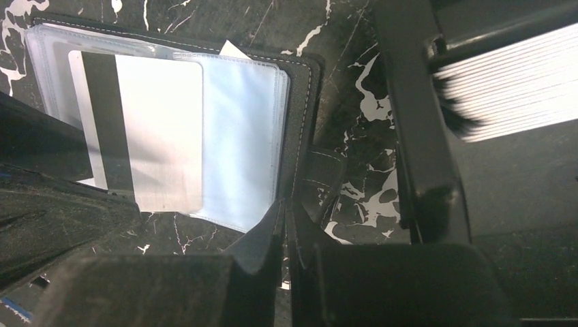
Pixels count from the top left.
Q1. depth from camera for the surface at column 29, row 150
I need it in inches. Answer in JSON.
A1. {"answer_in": 5.2}

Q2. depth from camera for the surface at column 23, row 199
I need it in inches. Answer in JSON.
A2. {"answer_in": 3.7}

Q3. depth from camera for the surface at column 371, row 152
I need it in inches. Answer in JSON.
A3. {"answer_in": 5.5}

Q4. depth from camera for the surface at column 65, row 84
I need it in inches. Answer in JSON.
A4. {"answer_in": 6.0}

